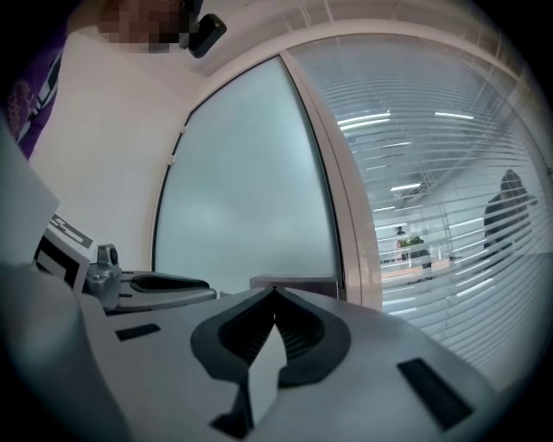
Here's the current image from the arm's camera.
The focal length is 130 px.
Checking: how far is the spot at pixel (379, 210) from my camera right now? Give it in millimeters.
188 mm.
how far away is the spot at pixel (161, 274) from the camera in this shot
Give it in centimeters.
13.2 cm.
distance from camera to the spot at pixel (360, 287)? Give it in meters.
0.171 m.
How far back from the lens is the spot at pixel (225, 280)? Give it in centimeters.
32.4 cm.
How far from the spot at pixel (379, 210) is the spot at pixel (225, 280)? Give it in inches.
15.3 in.
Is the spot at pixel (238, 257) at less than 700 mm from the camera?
Yes.
